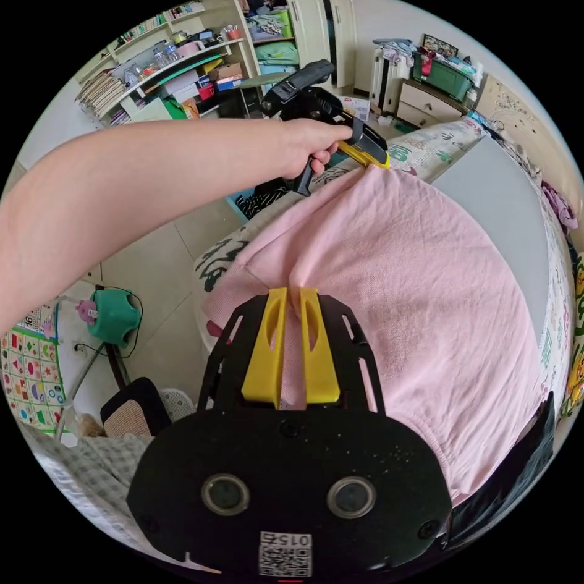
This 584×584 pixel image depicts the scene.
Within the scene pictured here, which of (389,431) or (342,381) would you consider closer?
(389,431)

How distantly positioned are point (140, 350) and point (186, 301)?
1.783 ft

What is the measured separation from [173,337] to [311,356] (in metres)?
1.030

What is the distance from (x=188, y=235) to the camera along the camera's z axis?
0.933 meters

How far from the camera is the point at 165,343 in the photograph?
817 mm

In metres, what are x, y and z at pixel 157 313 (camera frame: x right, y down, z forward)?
(-0.825, 0.128, 0.858)

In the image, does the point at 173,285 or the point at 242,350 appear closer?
the point at 242,350

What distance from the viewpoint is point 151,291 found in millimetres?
893

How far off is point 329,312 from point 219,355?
6.2 centimetres

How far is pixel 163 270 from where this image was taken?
0.907 metres

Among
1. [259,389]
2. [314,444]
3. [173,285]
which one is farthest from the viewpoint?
[173,285]

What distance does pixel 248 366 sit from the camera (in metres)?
0.068

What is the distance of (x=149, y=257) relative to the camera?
0.949 meters

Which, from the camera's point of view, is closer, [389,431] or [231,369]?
[389,431]

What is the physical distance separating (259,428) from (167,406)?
18.57 inches

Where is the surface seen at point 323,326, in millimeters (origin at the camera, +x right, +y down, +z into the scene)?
(16, 18, 87)

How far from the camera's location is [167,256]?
3.034 feet

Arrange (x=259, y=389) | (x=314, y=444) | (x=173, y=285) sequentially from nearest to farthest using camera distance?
(x=314, y=444)
(x=259, y=389)
(x=173, y=285)

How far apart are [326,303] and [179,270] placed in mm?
1048

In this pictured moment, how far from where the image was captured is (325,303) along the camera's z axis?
0.341 feet

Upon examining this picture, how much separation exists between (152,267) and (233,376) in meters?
1.268

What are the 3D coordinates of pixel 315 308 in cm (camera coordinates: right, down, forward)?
(1.4, 1.0, 9.9)

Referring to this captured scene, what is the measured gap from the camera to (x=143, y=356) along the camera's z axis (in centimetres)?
82.2
